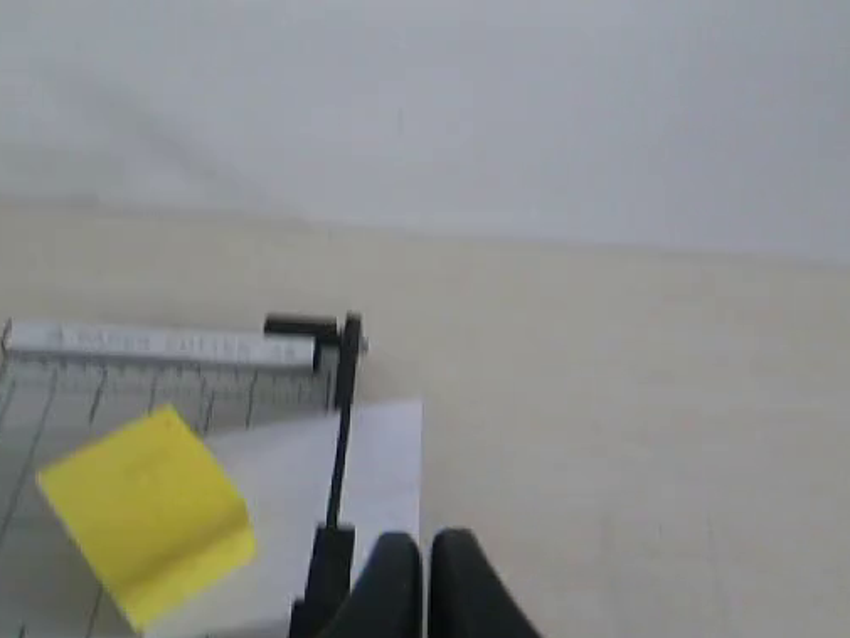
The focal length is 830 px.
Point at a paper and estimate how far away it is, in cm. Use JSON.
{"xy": [150, 505], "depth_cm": 33.2}
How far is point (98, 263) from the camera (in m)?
0.54
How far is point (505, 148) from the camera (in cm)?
51.8
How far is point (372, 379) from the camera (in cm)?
49.8
